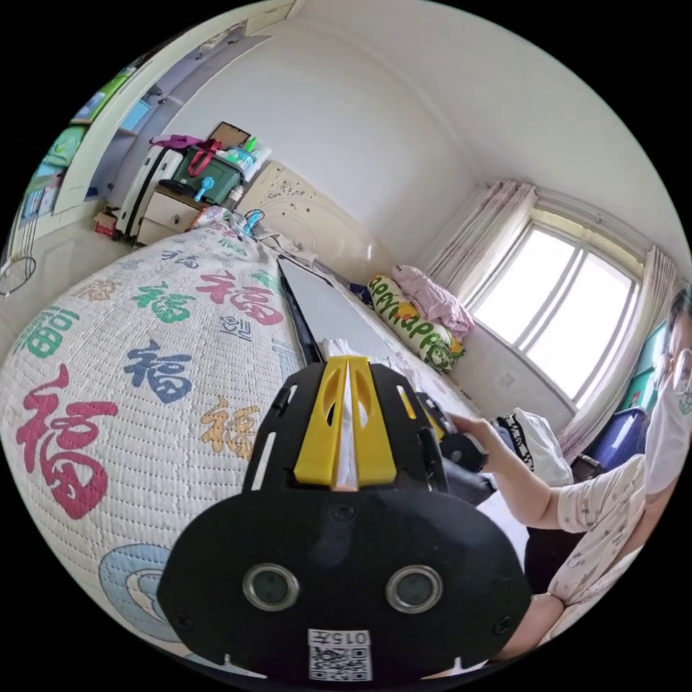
For pixel (228, 468) and pixel (179, 298), which is farther from the camera? pixel (179, 298)
pixel (466, 207) vs pixel (194, 390), which is further away pixel (466, 207)
Compared with pixel (383, 326), is pixel (267, 321) closer to the camera? Write 1 for yes and 0 for no. 1
Estimate the distance between the camera and pixel (404, 185). Use mm. around 2783 mm
